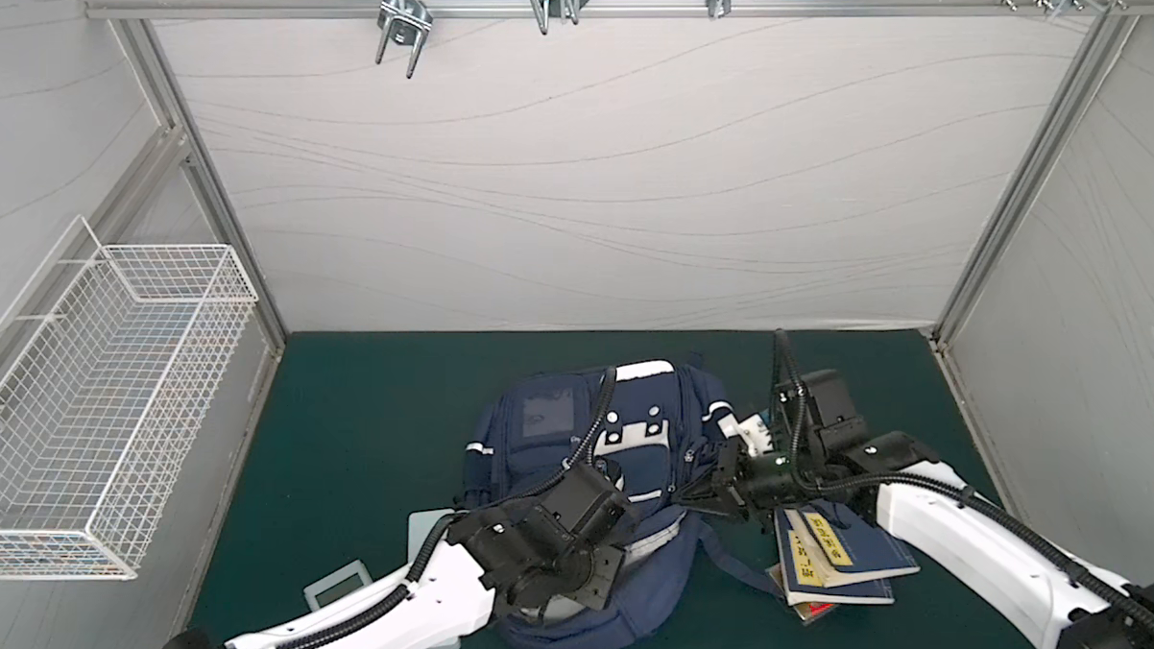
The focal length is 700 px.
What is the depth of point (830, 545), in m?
0.921
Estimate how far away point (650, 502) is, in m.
0.830
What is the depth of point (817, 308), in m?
1.239
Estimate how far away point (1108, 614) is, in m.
0.463
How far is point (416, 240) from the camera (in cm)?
110.7
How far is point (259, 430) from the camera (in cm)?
112.3
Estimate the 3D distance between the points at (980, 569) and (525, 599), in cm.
34.6
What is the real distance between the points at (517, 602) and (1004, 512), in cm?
81.6
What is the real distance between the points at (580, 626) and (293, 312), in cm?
78.0
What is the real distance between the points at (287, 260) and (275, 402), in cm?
23.4
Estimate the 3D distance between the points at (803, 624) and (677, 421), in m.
0.309
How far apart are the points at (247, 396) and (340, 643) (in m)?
0.859
